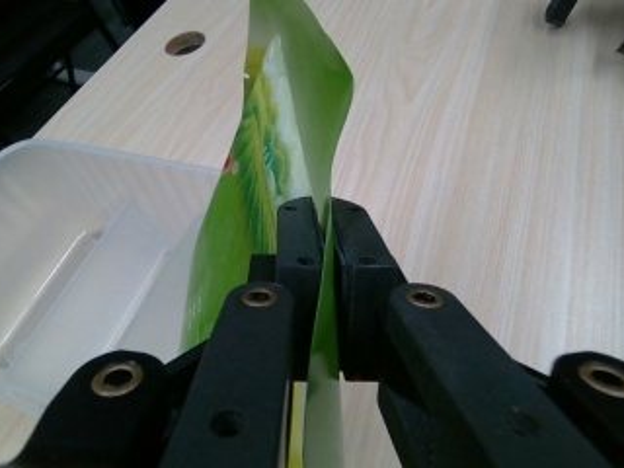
Relative to the camera, the spot at pixel (92, 20) is deeper than the bin seen at (22, 225) by 0.821 meters.
The distance separating the spot at pixel (22, 301) and the spot at pixel (92, 20) is roughly 1.099 meters.
Ranking the spot at pixel (379, 170) and the spot at pixel (398, 51) by depth, the farther comes out as the spot at pixel (398, 51).
